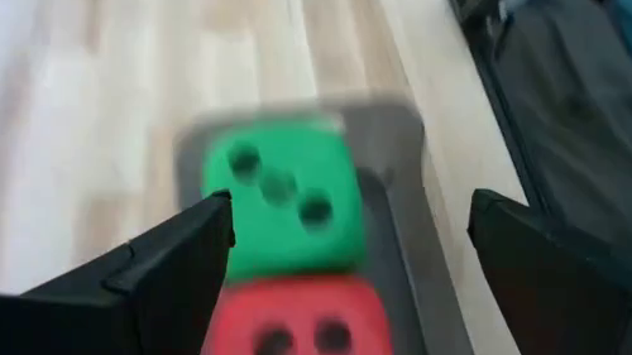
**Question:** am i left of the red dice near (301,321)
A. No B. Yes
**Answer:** A. No

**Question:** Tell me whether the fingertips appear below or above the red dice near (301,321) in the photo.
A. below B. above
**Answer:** B. above

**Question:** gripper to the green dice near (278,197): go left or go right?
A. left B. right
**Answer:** A. left

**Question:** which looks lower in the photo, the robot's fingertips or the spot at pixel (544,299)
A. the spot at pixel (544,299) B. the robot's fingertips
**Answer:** A. the spot at pixel (544,299)

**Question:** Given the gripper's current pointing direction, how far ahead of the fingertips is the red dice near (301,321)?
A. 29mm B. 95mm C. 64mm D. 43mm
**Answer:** D. 43mm

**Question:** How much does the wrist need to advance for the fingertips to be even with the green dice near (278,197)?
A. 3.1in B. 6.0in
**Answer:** A. 3.1in

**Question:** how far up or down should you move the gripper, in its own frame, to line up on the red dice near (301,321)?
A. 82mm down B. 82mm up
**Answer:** A. 82mm down

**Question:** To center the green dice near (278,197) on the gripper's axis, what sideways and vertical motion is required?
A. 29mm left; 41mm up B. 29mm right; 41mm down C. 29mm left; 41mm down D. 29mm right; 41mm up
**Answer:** C. 29mm left; 41mm down

